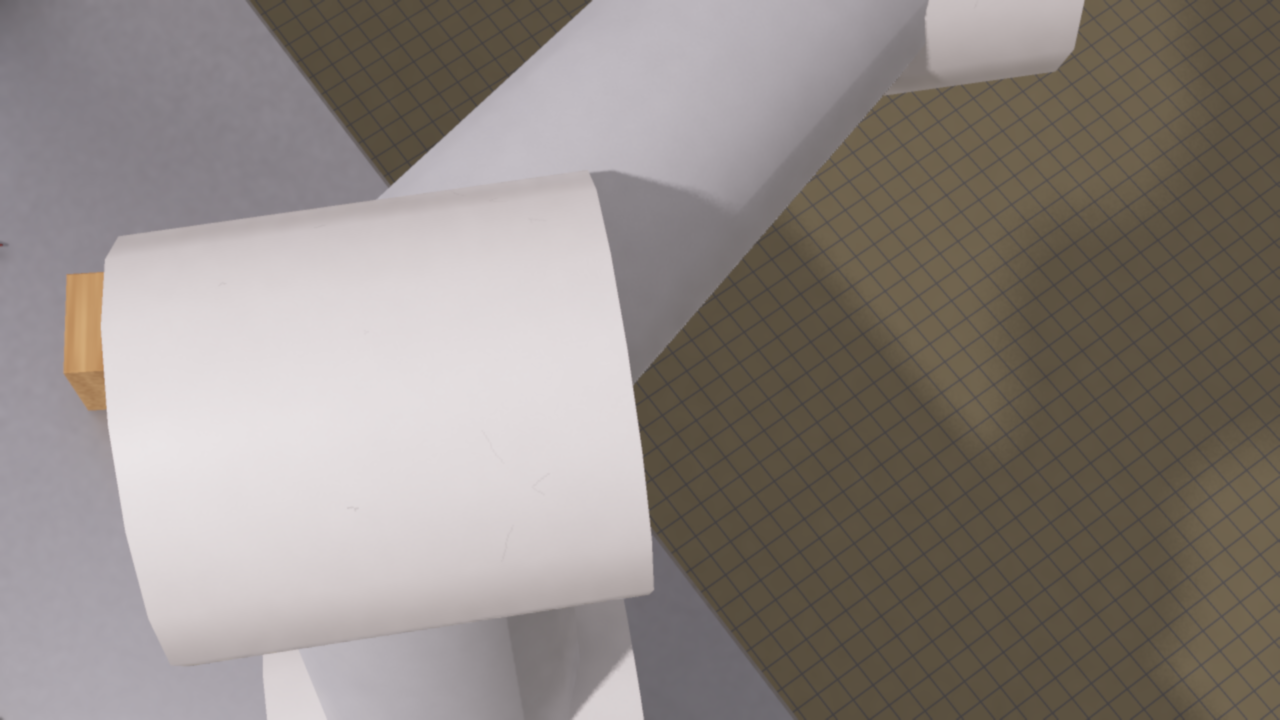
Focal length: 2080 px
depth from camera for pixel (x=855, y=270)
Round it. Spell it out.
one hundred seventy-four centimetres
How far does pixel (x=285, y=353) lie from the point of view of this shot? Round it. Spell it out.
forty-six centimetres
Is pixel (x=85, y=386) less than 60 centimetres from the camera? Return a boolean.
false
